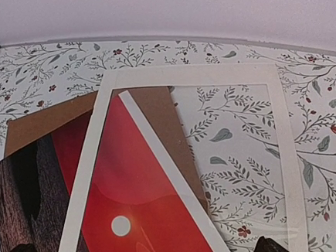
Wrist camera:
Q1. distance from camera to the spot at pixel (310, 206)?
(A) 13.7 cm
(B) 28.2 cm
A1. (B)

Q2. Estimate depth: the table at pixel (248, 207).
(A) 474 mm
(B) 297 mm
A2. (B)

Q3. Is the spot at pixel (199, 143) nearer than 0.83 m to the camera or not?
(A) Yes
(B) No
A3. (A)

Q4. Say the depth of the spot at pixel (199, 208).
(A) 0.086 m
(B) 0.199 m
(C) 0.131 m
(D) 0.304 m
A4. (D)

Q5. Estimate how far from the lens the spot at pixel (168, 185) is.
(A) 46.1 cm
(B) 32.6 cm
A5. (B)

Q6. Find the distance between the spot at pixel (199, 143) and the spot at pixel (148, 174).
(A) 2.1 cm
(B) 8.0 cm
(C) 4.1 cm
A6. (B)

